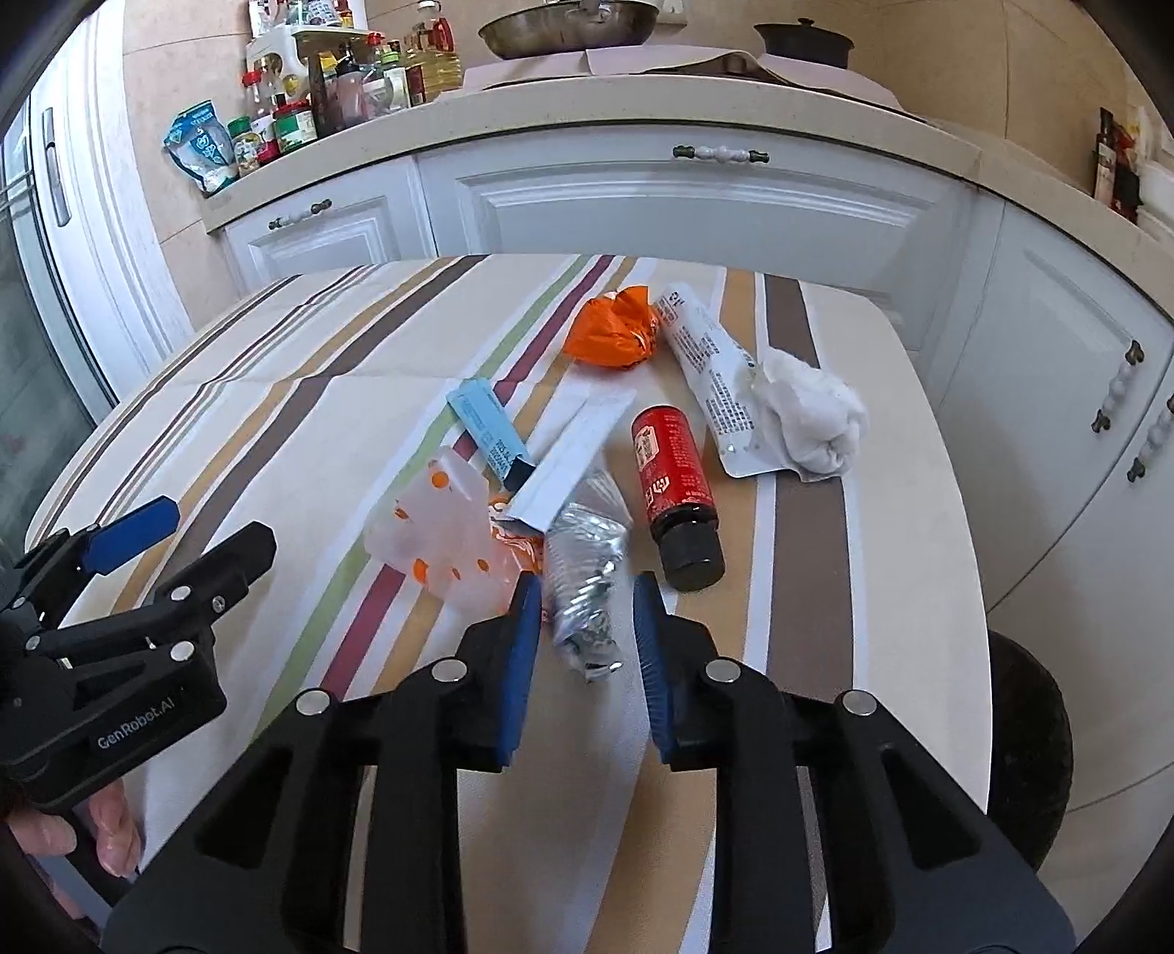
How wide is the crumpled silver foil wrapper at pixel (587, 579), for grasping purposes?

roughly 23 mm

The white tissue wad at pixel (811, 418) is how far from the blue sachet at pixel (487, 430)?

roughly 133 mm

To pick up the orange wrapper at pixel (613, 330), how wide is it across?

roughly 49 mm

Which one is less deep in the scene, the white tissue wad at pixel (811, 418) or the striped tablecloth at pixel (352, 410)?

the white tissue wad

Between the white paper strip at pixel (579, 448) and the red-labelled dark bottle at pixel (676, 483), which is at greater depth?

the white paper strip

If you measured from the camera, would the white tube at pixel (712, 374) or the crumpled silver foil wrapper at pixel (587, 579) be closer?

the crumpled silver foil wrapper

